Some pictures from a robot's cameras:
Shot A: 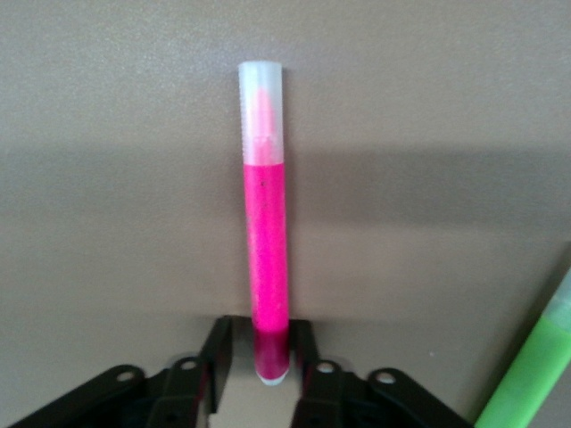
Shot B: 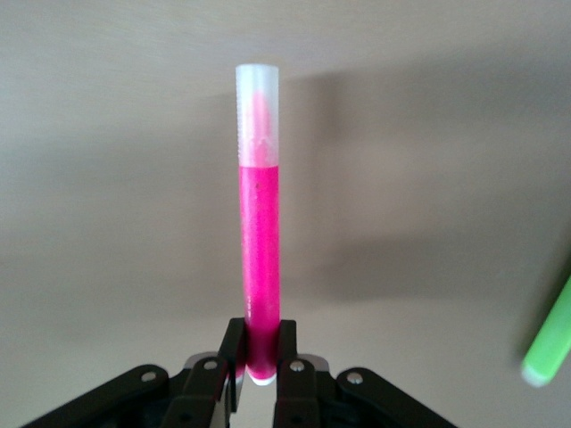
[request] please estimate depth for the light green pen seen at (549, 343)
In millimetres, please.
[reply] ~193 mm
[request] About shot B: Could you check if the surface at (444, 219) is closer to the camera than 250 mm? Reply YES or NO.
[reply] YES
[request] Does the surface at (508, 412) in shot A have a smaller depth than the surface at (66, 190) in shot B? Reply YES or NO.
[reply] YES
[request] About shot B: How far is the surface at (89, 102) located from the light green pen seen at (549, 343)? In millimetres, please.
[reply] ~285 mm
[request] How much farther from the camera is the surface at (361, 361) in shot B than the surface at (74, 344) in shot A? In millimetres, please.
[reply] 60 mm
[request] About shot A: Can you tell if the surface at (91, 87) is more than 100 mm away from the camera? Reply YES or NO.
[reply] YES
